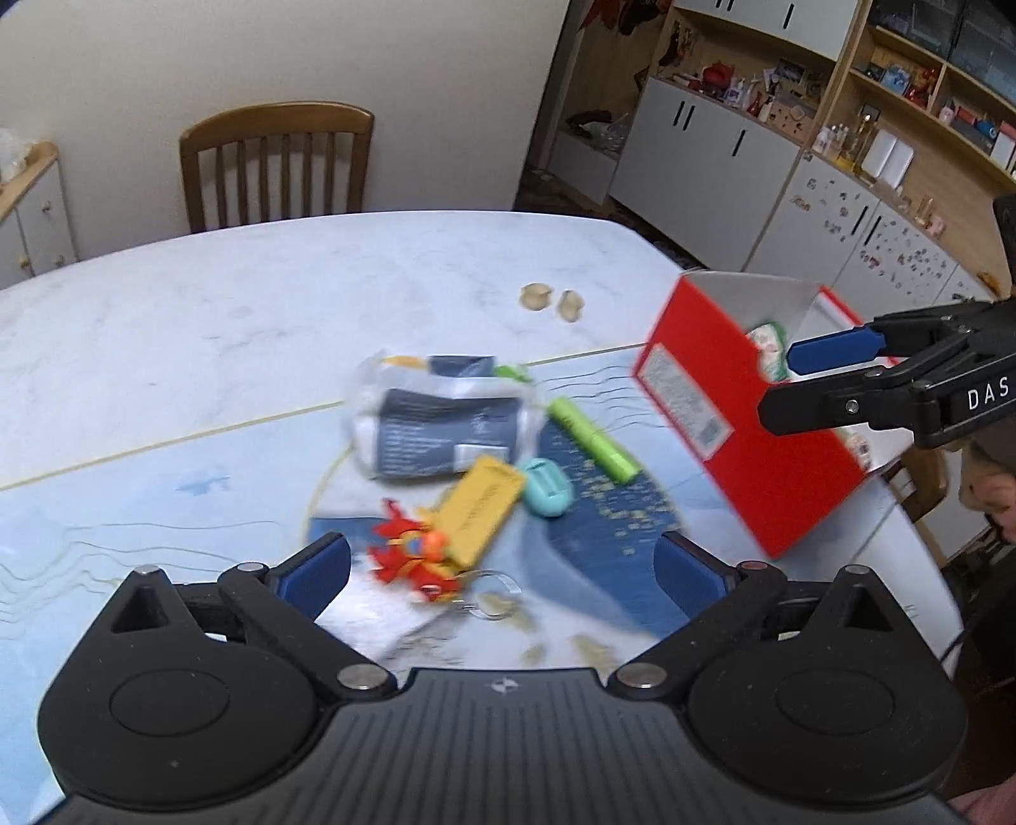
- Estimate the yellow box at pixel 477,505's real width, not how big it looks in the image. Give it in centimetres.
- 3 centimetres
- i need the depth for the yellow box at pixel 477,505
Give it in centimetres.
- 25 centimetres
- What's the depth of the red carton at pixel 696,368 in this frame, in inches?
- 14 inches
